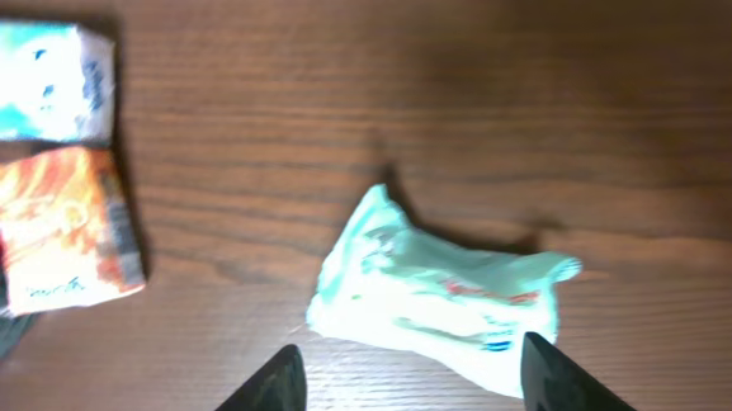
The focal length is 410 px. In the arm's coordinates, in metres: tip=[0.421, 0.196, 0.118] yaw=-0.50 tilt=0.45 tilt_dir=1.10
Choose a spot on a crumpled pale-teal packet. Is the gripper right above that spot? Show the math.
Crumpled pale-teal packet: pixel (437, 292)
Going straight down, the gripper lands at: (405, 309)
Gap right in the picture: about 0.014 m
Gap up in the picture: about 0.009 m
Picture right, in the arm's axes = (cos(yaw), sin(yaw)) = (cos(-0.50), sin(-0.50)) = (0.878, -0.479)
Picture up, in the arm's axes = (-sin(yaw), cos(yaw)) = (0.479, 0.878)
Move = gap right * picture right + gap up * picture up = 0.014 * (0.878, -0.479) + 0.009 * (0.479, 0.878) = (0.017, 0.001) m
Goal = tip + move = (0.421, 0.196) + (0.017, 0.001) = (0.438, 0.197) m
Distance to move = sqrt(0.017^2 + 0.001^2) = 0.017 m
Lined up (within 0.02 m)? 0.017 < 0.02, so yes
